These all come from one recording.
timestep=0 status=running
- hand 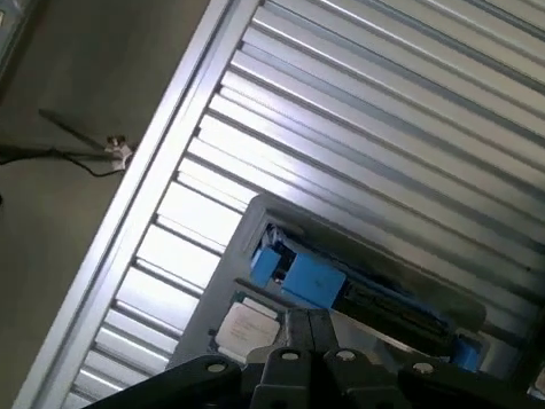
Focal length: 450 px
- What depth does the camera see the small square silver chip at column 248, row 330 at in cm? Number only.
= 35.5
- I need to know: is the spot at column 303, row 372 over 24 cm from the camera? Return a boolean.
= False
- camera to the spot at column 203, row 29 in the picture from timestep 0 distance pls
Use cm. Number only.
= 36.0
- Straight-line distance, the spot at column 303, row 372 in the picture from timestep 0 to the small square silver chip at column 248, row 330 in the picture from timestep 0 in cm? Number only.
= 26.2
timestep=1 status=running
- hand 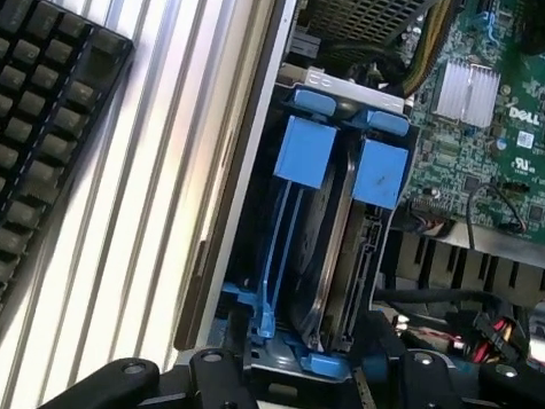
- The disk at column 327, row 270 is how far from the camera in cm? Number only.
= 19.9
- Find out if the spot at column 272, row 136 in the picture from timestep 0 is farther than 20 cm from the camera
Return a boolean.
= True
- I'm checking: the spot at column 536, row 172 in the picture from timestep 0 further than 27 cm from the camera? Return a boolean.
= True
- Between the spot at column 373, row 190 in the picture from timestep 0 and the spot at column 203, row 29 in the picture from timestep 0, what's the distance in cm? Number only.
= 19.1
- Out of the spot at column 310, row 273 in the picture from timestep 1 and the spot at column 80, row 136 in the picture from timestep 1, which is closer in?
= spot at column 310, row 273 in the picture from timestep 1
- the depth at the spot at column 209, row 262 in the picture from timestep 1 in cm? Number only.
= 17.1
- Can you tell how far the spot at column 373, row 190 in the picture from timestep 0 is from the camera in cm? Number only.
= 37.1
